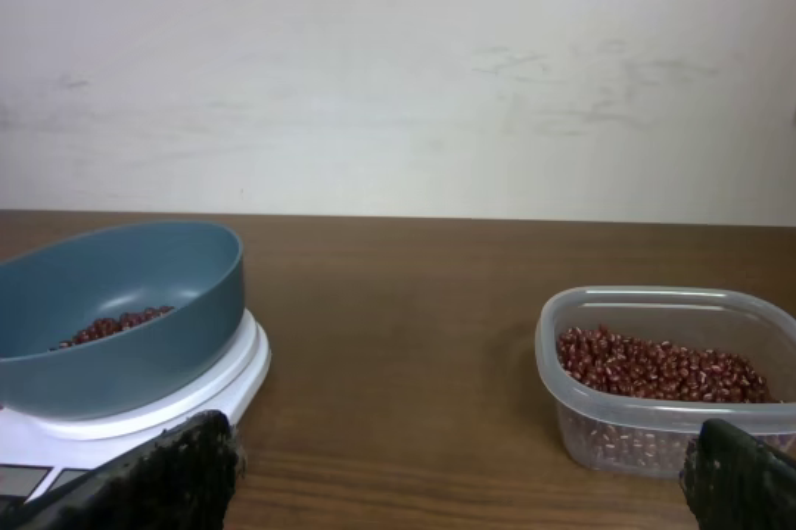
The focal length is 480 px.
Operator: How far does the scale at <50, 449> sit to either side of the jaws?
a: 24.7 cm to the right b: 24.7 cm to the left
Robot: b
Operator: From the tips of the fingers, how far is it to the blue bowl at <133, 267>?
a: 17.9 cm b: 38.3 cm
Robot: b
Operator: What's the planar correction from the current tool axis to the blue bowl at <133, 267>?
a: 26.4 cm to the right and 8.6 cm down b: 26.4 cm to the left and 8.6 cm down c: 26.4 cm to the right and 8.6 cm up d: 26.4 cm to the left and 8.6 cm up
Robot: b
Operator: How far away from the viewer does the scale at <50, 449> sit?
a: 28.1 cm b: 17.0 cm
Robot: a
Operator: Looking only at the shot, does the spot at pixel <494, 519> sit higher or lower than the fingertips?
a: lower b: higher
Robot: a
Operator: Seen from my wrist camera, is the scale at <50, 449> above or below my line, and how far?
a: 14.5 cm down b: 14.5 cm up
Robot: a
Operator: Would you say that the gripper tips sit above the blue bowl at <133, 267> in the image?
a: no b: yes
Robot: a
